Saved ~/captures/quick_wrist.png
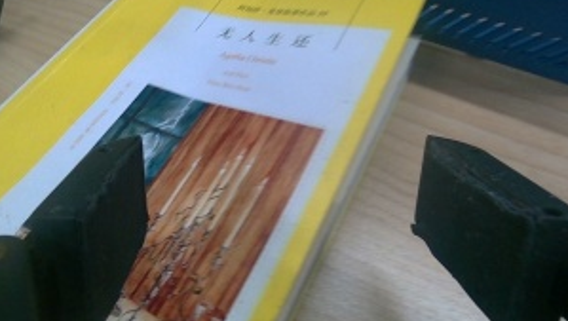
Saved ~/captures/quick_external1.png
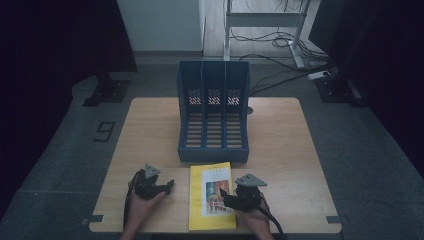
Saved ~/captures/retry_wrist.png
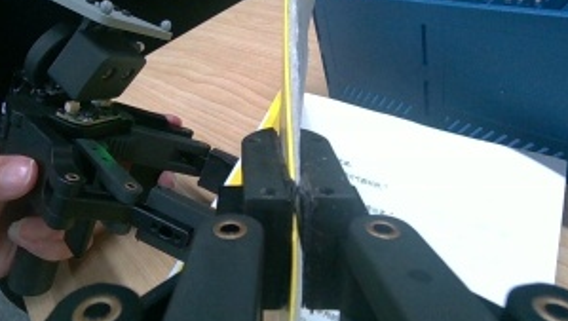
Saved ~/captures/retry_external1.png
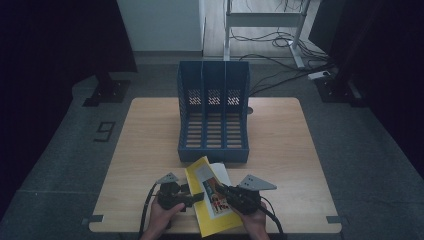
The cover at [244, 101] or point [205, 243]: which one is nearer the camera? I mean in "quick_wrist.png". point [205, 243]
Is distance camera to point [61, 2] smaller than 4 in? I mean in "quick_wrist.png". no
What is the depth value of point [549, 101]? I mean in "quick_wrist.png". approx. 7 in
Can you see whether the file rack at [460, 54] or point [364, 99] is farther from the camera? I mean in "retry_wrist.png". point [364, 99]
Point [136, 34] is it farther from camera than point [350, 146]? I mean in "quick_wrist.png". yes
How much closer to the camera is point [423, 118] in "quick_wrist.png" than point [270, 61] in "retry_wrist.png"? 9 in
